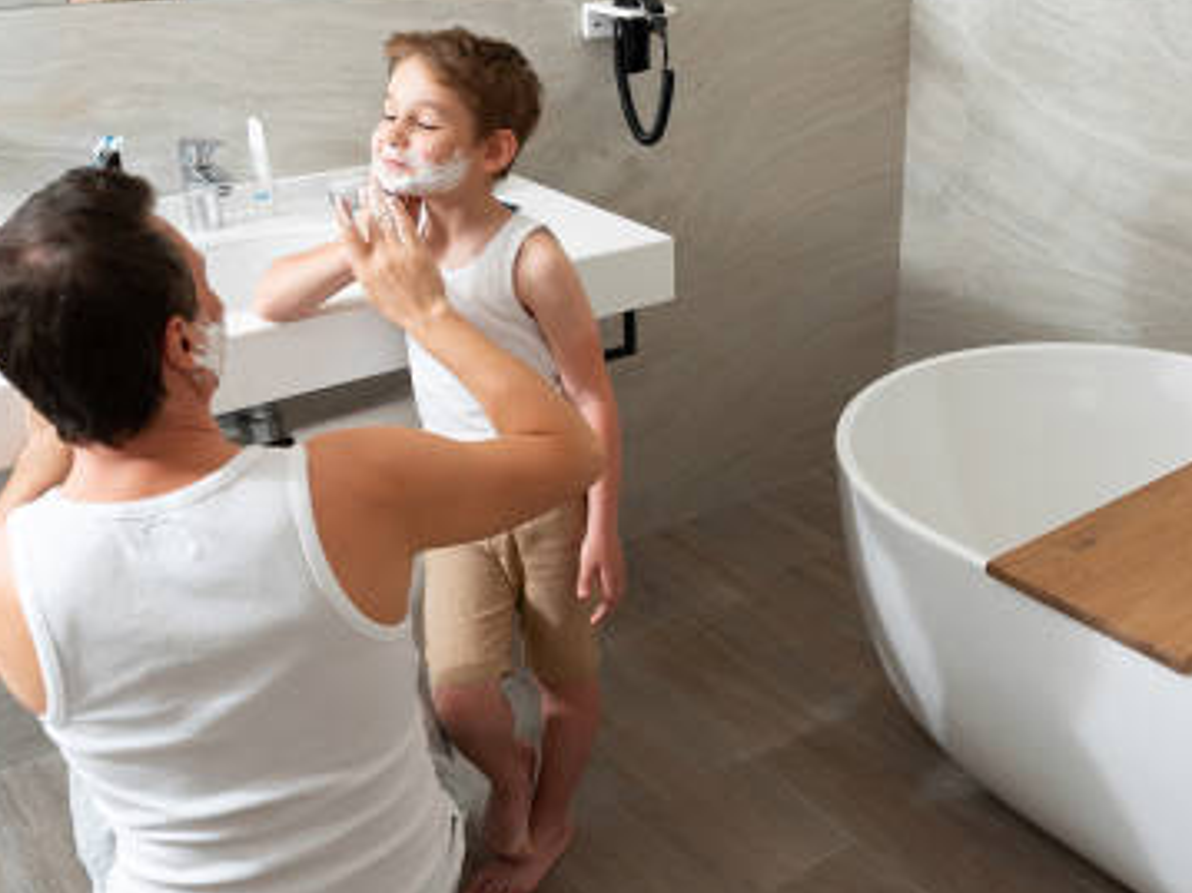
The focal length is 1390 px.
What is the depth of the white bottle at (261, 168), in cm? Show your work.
Edge pixels: (255, 114), (264, 211)
Real size ≈ 14.4 cm
Size in the image = sqrt((264 - 255)^2 + (211 - 114)^2) = 97 px
Depth = focal length * real size / size in the image = 1390 * 14.4 / 97 = 206.4 cm
